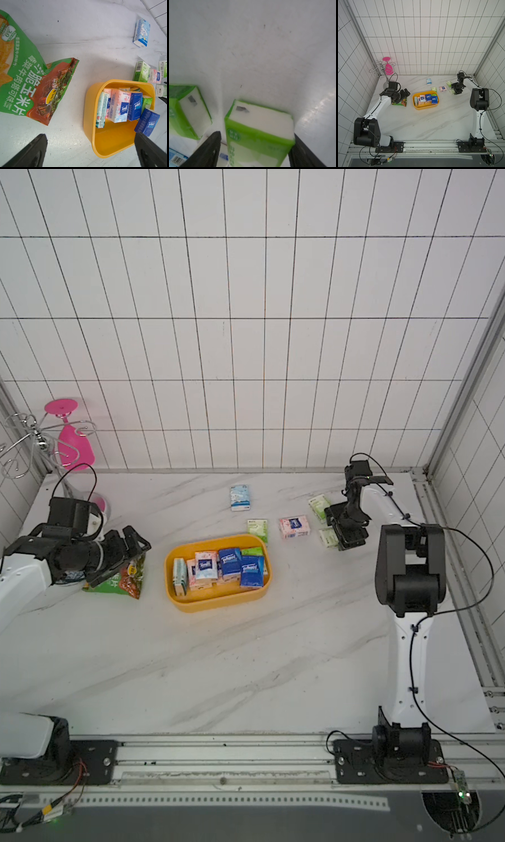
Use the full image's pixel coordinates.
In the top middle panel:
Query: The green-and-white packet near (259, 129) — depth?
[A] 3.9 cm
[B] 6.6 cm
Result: B
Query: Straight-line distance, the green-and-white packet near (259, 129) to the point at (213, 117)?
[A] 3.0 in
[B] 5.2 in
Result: A
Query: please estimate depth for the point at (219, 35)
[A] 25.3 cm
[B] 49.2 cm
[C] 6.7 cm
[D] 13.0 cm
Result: C
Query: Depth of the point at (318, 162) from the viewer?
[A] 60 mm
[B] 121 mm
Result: A
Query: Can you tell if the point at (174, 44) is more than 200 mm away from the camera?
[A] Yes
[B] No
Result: B
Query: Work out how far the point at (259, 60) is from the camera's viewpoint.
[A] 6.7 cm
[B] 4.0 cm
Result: A
